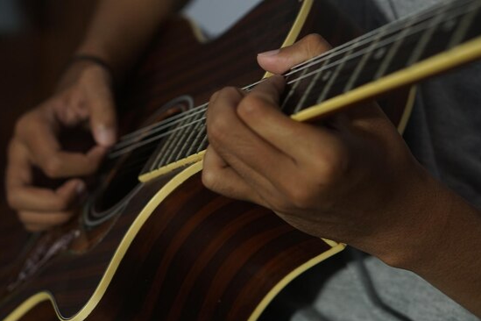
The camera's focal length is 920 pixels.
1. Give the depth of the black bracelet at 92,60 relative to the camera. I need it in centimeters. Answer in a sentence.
Along the camera's viewing axis, the black bracelet at 92,60 is 100.5 centimeters out.
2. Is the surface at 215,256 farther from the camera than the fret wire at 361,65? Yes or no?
Yes.
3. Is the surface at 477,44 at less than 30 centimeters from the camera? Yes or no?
No.
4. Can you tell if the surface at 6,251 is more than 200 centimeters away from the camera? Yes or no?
No.
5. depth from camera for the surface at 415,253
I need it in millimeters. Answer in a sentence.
The z-distance from the camera to the surface at 415,253 is 636 millimeters.
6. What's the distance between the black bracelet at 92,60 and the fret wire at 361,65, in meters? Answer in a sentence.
The fret wire at 361,65 lies at a distance from the black bracelet at 92,60 of about 0.496 meters.
